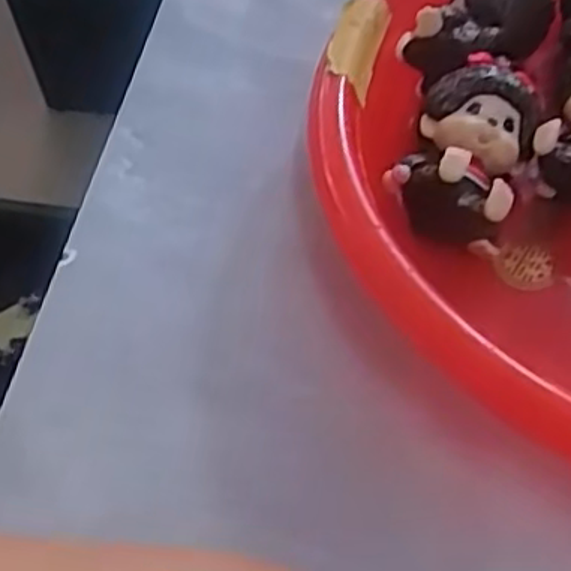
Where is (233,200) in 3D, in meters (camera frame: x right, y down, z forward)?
(-0.012, -0.020, 0.204)

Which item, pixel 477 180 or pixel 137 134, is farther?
pixel 137 134

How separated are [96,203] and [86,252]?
0.55 inches

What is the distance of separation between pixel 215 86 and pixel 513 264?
9.5cm

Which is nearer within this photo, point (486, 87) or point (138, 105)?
point (486, 87)

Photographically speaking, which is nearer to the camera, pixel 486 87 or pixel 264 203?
pixel 486 87

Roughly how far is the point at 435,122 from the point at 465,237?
25 millimetres

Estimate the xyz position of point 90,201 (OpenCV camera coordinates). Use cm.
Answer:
(-4.4, -1.9, 20.1)

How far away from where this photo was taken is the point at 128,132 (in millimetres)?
216

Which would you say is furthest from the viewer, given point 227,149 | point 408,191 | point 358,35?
point 227,149

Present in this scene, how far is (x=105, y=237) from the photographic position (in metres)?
0.196

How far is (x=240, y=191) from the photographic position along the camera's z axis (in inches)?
8.12

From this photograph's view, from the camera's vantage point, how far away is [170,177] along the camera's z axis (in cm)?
20.8

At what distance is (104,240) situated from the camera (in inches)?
7.69

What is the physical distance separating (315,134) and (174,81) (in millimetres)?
69

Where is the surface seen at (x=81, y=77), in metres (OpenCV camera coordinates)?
(-0.355, -0.362, 1.534)

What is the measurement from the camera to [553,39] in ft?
0.702

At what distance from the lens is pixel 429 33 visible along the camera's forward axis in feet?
0.659

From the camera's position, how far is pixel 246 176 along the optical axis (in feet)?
0.686

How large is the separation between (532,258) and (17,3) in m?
1.456

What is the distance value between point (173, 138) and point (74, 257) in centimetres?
4.2

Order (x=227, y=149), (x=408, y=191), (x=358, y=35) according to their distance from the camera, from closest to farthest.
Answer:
(x=408, y=191) → (x=358, y=35) → (x=227, y=149)

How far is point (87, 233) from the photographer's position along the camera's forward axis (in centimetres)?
19.6
